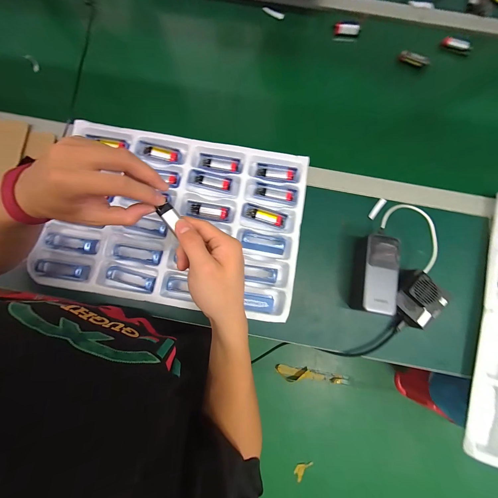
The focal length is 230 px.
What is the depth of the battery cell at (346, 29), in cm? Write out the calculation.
Opposite edges: (333, 28), (360, 30)
Real span ≈ 6.2 cm
Span in pixels = √((360 - 333)² + (30 - 28)²) = 27 px
Distance from the camera = focal length × real span / span in pixels = 230 × 6.2 / 27 = 52.8 cm
